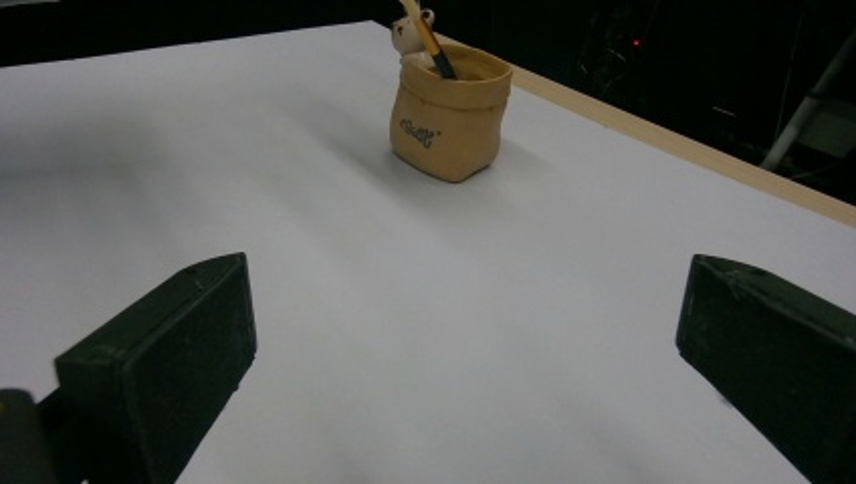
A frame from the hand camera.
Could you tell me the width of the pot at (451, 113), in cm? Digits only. 7.6
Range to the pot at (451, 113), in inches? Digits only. 11.4
